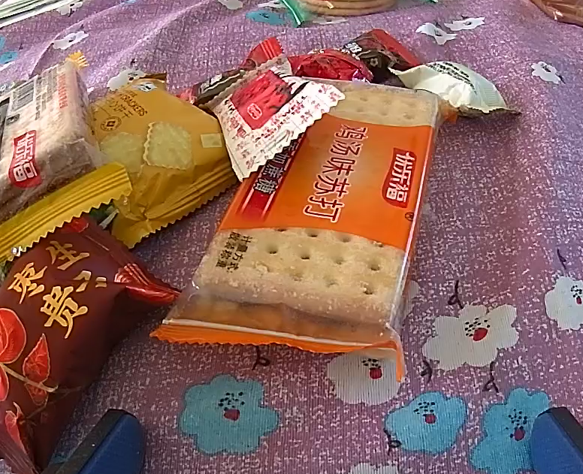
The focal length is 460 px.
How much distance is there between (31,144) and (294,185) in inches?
3.33

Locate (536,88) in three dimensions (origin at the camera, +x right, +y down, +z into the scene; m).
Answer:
(0.117, -0.076, 0.195)

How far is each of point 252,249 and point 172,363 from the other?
4.1 centimetres

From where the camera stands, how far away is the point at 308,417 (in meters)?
0.11

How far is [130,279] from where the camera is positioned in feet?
0.41

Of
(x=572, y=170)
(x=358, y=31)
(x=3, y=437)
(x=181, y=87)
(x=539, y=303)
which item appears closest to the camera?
(x=3, y=437)

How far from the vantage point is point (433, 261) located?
0.14 meters

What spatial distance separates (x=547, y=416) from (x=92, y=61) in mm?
298

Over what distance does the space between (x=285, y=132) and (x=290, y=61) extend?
0.258ft

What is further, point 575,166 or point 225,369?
point 575,166

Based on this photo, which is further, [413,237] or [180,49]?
[180,49]

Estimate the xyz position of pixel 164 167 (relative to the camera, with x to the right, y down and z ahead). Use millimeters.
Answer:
(-44, -25, 156)

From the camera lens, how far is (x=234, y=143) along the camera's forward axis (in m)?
0.15

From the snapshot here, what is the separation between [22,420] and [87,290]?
0.129ft

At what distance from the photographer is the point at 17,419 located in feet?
0.32

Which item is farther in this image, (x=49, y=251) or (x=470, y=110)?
(x=470, y=110)

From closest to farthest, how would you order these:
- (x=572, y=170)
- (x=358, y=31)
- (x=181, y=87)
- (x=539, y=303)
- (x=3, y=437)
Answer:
(x=3, y=437) → (x=539, y=303) → (x=572, y=170) → (x=181, y=87) → (x=358, y=31)

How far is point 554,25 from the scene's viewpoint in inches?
10.19

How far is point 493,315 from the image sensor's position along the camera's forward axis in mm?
124

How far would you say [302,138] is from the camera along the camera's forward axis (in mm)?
158

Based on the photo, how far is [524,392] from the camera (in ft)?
0.35

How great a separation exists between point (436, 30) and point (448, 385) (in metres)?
0.22

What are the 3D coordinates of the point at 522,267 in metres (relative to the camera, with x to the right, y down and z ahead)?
(0.073, 0.009, 0.133)
